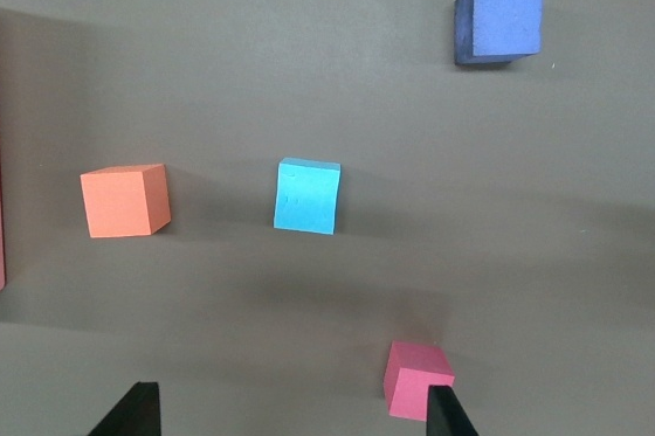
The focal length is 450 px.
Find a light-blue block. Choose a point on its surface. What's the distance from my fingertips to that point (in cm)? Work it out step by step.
Where the fingertips would meet: pixel (295, 394), depth ≈ 16.4 cm
Light-blue block: pixel (309, 182), depth ≈ 42.1 cm
Forward = object depth − fingertip depth = 42.1 − 16.4 = 25.7 cm
Right of the fingertips ≈ -0.3 cm
Down from the fingertips ≈ -10.0 cm
Total distance = √(forward² + right² + down²) = √(25.7² + (-0.3)² + (-10.0)²) = 27.6 cm
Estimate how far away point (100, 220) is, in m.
0.429
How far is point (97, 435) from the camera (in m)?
0.116
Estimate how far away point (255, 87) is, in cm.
45.7
